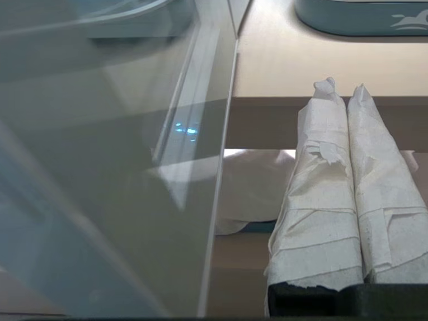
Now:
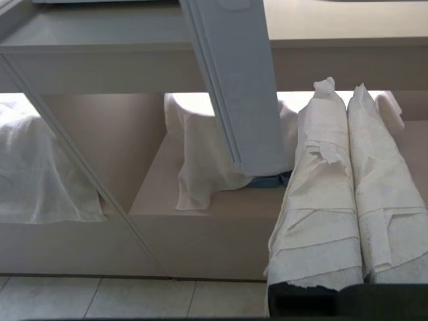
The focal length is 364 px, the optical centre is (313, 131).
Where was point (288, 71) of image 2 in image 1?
[286, 127]
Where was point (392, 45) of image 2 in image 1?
[415, 104]
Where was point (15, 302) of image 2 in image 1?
out of view
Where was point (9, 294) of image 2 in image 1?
out of view
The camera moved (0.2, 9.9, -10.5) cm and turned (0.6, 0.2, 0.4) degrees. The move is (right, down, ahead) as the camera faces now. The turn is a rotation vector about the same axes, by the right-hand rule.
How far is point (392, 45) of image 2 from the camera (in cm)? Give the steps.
Match in image 1: (415, 104)
Lens distortion: small
With the camera's turn undone = (415, 104) rotated by (-0.6, -0.2, -0.4) degrees = (413, 107)
Parallax in y = 107 − 45 = 62 px
Pixels from centre = 107 − 131 = -24 px
Depth = (focal length × move down − pixels from centre × move ahead) ÷ parallax = (364 × 9.9 − (-24) × (-10.5)) ÷ 62 = (3603.6 − 252) ÷ 62 = 3351.6 ÷ 62 = 54.1 cm
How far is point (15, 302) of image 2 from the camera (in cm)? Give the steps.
Match in image 1: out of view, so can't triangulate
Depth ≈ 119.0 cm
